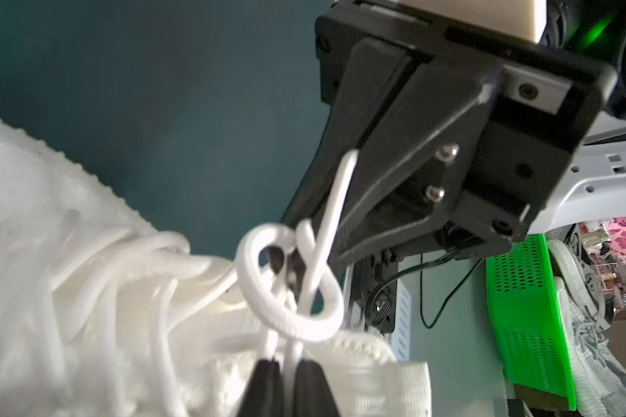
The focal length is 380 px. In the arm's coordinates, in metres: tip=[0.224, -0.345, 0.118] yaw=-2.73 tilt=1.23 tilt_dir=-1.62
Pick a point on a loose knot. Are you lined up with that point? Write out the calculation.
Loose knot: pixel (281, 309)
Spot straight below the gripper: (184, 388)
Error right in the picture: about -0.012 m (as if seen from straight overhead; perspective puts the point's pixel right of the landing spot)
Error up in the picture: about 0.013 m
Picture right, in the arm's axes = (cos(yaw), sin(yaw)) = (cos(-2.73), sin(-2.73)) = (-0.916, -0.400)
Picture up, in the arm's axes = (-sin(yaw), cos(yaw)) = (0.400, -0.916)
Move = error right * picture right + error up * picture up = -0.012 * (-0.916, -0.400) + 0.013 * (0.400, -0.916) = (0.016, -0.007) m
Goal = tip + move = (0.224, -0.345) + (0.016, -0.007) = (0.240, -0.352) m
Distance to move = sqrt(0.016^2 + (-0.007)^2) = 0.017 m
Lined up (within 0.02 m)? 0.017 < 0.02, so yes
